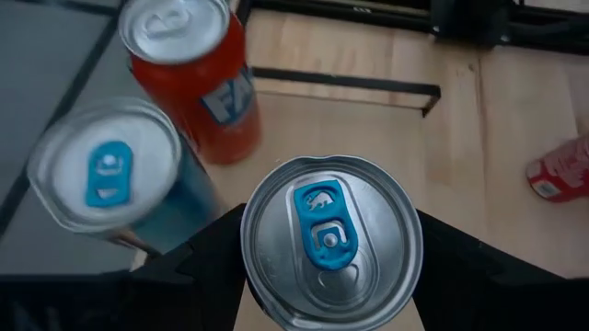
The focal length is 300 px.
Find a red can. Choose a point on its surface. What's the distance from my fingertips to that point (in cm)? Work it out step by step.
Where the fingertips would meet: pixel (324, 220), depth ≈ 11.0 cm
Red can: pixel (557, 174), depth ≈ 35.4 cm
Ahead = object depth - fingertip depth = 35.4 - 11.0 = 24.4 cm
Right of the fingertips ≈ 30.4 cm
Down from the fingertips ≈ -1.2 cm
Distance = sqrt(ahead^2 + right^2 + down^2) = sqrt(24.4^2 + 30.4^2 + (-1.2)^2) = 39.0 cm
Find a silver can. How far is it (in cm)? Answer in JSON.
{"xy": [121, 184], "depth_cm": 9.8}
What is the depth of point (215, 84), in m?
0.156
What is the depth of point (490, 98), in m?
0.453
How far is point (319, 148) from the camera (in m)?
0.255
